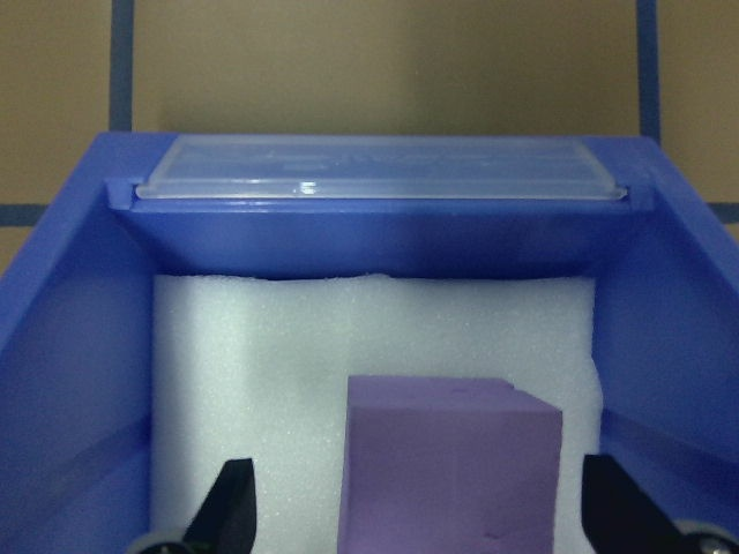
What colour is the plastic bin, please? Blue
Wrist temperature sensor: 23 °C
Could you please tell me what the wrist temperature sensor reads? 23 °C
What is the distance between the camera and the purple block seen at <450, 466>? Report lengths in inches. Looks like 5.7 inches.
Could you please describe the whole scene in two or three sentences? A purple block sits on a white foam liner inside a blue plastic bin, which has a clear plastic strip along its far rim. Two dark gripper fingers reach in from the lower left and lower right, on either side of the block. Beyond the bin is a tan surface with dark lines across it.
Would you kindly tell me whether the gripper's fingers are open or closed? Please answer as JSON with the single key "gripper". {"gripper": "open"}
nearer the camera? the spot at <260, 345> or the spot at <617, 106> the spot at <260, 345>
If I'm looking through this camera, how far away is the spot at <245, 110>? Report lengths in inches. Approximately 9.3 inches.
